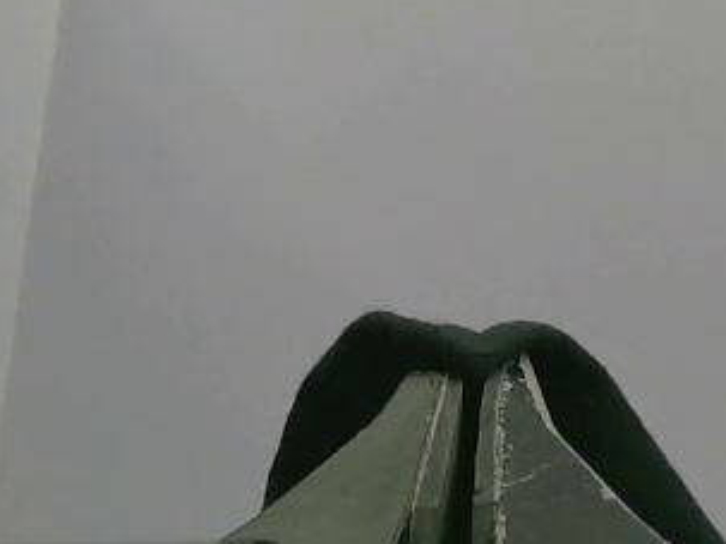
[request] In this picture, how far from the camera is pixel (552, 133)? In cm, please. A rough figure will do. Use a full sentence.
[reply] The distance between the camera and pixel (552, 133) comes out to 75 centimetres.
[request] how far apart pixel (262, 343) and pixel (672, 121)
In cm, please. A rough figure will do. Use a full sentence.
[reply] Measured point to point, pixel (262, 343) and pixel (672, 121) are 39 centimetres apart.
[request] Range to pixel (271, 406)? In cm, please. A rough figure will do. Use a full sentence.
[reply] The depth of pixel (271, 406) is 80 centimetres.
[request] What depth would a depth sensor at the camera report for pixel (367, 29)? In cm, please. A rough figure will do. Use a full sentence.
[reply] The depth of pixel (367, 29) is 75 centimetres.
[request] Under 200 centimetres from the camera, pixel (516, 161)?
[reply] Yes.
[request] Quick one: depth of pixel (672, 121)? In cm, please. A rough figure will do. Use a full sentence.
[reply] The distance from the camera to pixel (672, 121) is 74 centimetres.
